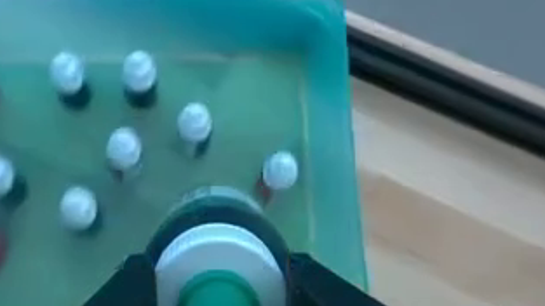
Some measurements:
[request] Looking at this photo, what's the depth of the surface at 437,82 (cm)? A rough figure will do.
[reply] 36
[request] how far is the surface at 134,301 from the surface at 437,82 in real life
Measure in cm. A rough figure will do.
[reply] 31
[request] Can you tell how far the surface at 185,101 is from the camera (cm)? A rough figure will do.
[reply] 35
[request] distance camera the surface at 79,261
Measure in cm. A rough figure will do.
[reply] 31
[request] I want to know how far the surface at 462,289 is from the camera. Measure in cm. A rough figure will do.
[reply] 34
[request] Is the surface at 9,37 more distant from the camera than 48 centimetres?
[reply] No
